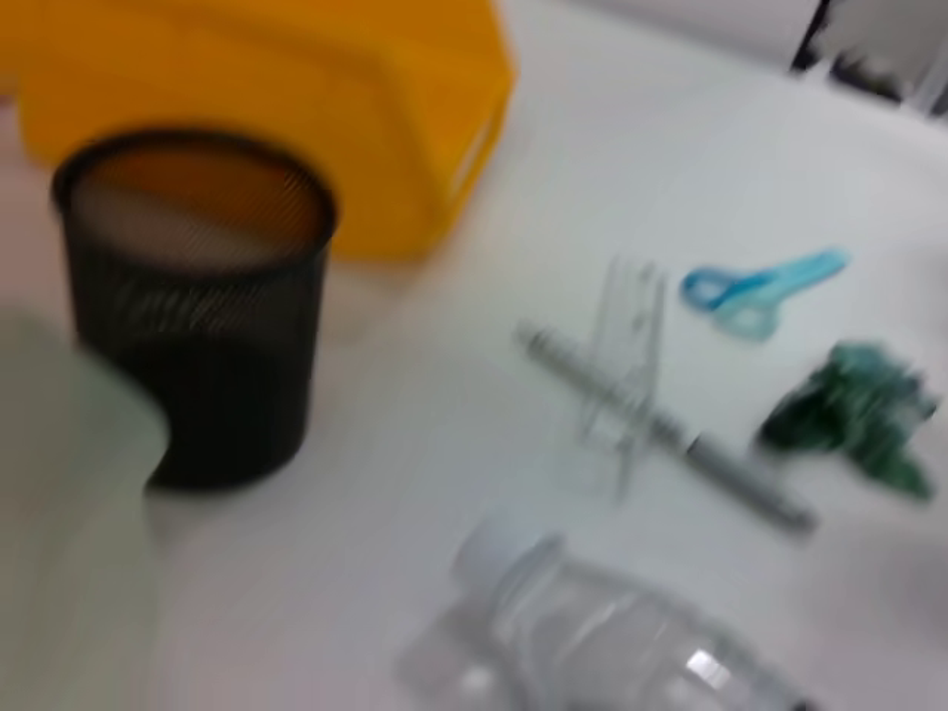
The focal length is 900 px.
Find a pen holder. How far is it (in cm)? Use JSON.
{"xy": [191, 298], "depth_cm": 25.6}
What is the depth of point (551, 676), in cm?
24.9
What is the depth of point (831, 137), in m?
0.66
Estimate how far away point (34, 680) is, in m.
0.25
